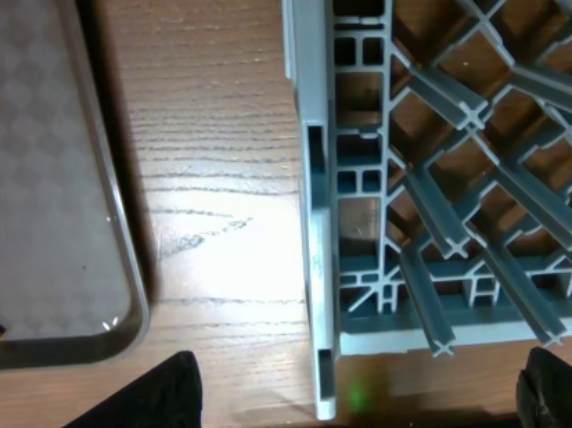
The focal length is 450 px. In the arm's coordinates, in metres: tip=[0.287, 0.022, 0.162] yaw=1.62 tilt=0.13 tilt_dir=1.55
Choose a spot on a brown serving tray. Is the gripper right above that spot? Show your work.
Brown serving tray: pixel (22, 240)
Spot straight below the gripper: (327, 235)
Offset right in the picture ≈ -0.169 m
Offset up in the picture ≈ -0.045 m
Picture right, in the arm's axes = (cos(yaw), sin(yaw)) = (cos(1.62), sin(1.62)) = (-0.049, 0.999)
Picture up, in the arm's axes = (-sin(yaw), cos(yaw)) = (-0.999, -0.049)
Move = offset right × picture right + offset up × picture up = -0.169 × (-0.049, 0.999) + (-0.045) × (-0.999, -0.049) = (0.053, -0.167) m
New position = tip + move = (0.287, 0.022) + (0.053, -0.167) = (0.340, -0.145) m
Length of the move = √(0.053² + (-0.167)²) = 0.175 m
Lined up (within 0.02 m)? 0.175 ≥ 0.02, so no
